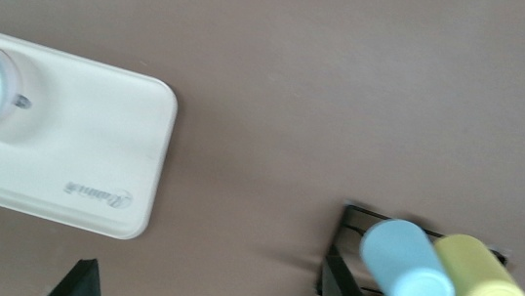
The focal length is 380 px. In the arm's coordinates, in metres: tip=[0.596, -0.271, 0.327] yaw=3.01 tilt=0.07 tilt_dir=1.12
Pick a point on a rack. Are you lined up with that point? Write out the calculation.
Rack: pixel (343, 275)
Spot straight below the gripper: (234, 130)
Offset right in the picture ≈ 0.049 m
Offset up in the picture ≈ 0.013 m (as if seen from straight overhead; perspective puts the point's pixel below the landing spot)
Picture right, in the arm's axes = (cos(yaw), sin(yaw)) = (cos(3.01), sin(3.01)) = (-0.991, 0.131)
Picture up, in the arm's axes = (-sin(yaw), cos(yaw)) = (-0.131, -0.991)
Move = offset right × picture right + offset up × picture up = 0.049 × (-0.991, 0.131) + 0.013 × (-0.131, -0.991) = (-0.050, -0.006) m
Target = tip + move = (0.596, -0.271) + (-0.050, -0.006) = (0.546, -0.277) m
Distance to move = √((-0.050)² + (-0.006)²) = 0.050 m
Lined up (within 0.02 m)? 0.050 ≥ 0.02, so no
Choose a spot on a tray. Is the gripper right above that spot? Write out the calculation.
Tray: pixel (89, 156)
Spot straight below the gripper: (234, 130)
Offset right in the picture ≈ -0.193 m
Offset up in the picture ≈ -0.030 m
Picture right, in the arm's axes = (cos(yaw), sin(yaw)) = (cos(3.01), sin(3.01)) = (-0.991, 0.131)
Picture up, in the arm's axes = (-sin(yaw), cos(yaw)) = (-0.131, -0.991)
Move = offset right × picture right + offset up × picture up = -0.193 × (-0.991, 0.131) + (-0.030) × (-0.131, -0.991) = (0.195, 0.004) m
Target = tip + move = (0.596, -0.271) + (0.195, 0.004) = (0.791, -0.267) m
Distance to move = √(0.195² + 0.004²) = 0.195 m
Lined up (within 0.02 m)? 0.195 ≥ 0.02, so no
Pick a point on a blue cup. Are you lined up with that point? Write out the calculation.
Blue cup: pixel (406, 268)
Spot straight below the gripper: (234, 130)
Offset right in the picture ≈ 0.167 m
Offset up in the picture ≈ -0.112 m
Picture right, in the arm's axes = (cos(yaw), sin(yaw)) = (cos(3.01), sin(3.01)) = (-0.991, 0.131)
Picture up, in the arm's axes = (-sin(yaw), cos(yaw)) = (-0.131, -0.991)
Move = offset right × picture right + offset up × picture up = 0.167 × (-0.991, 0.131) + (-0.112) × (-0.131, -0.991) = (-0.151, 0.133) m
Target = tip + move = (0.596, -0.271) + (-0.151, 0.133) = (0.445, -0.138) m
Distance to move = √((-0.151)² + 0.133²) = 0.201 m
Lined up (within 0.02 m)? 0.201 ≥ 0.02, so no
